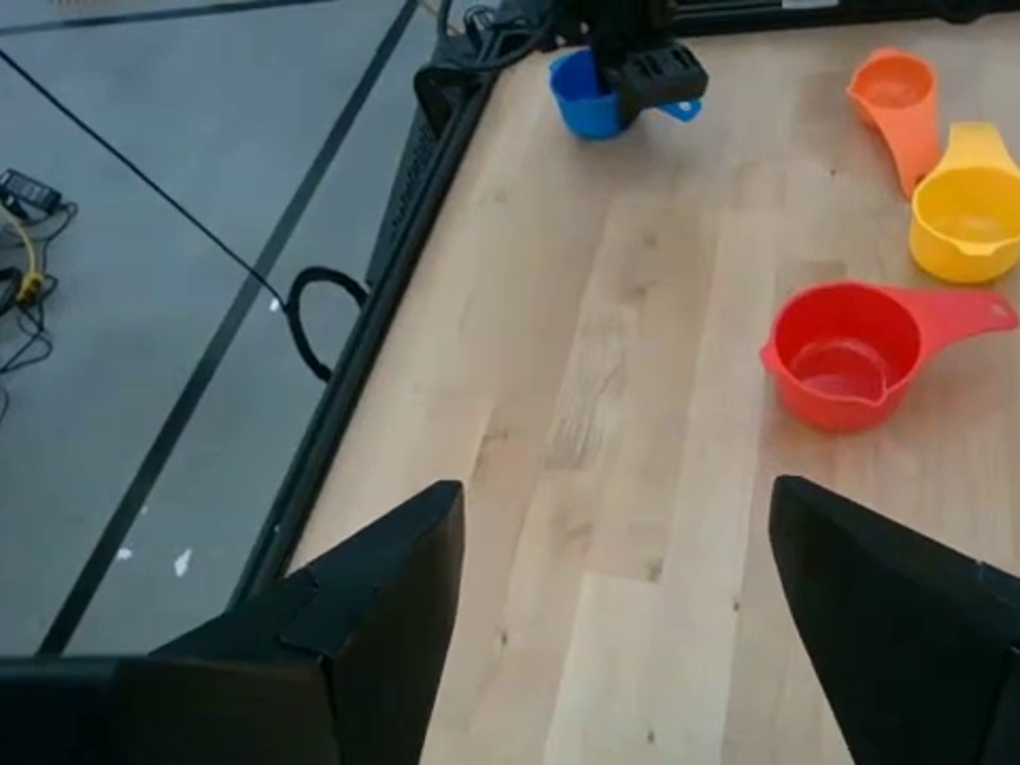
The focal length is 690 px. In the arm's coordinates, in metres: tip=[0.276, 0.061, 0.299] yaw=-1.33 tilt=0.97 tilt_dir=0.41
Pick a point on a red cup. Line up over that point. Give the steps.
Red cup: pixel (861, 332)
Spot straight below the gripper: (722, 749)
Gap right in the picture ≈ 0.118 m
Gap up in the picture ≈ 0.234 m
Picture right, in the arm's axes = (cos(yaw), sin(yaw)) = (cos(-1.33), sin(-1.33)) = (0.238, -0.971)
Picture up, in the arm's axes = (-sin(yaw), cos(yaw)) = (0.971, 0.238)
Move = gap right · picture right + gap up · picture up = 0.118 · (0.238, -0.971) + 0.234 · (0.971, 0.238) = (0.255, -0.059) m
Target = tip + move = (0.276, 0.061) + (0.255, -0.059) = (0.531, 0.002) m
Length of the move = √(0.255² + (-0.059)²) = 0.262 m
Lined up before the move (within 0.02 m)? 0.262 ≥ 0.02, so no
